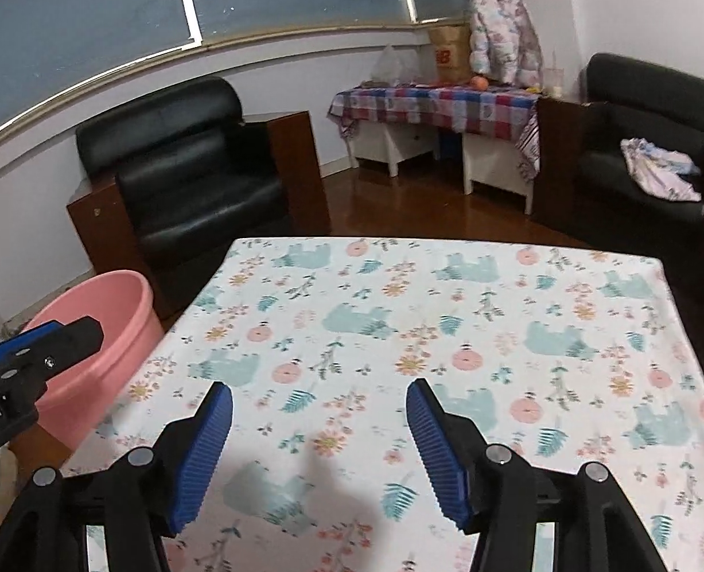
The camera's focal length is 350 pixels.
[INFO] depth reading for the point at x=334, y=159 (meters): 2.18
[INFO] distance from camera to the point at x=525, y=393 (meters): 0.22
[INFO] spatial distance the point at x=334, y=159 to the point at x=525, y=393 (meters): 2.16
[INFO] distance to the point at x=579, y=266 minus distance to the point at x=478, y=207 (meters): -1.25
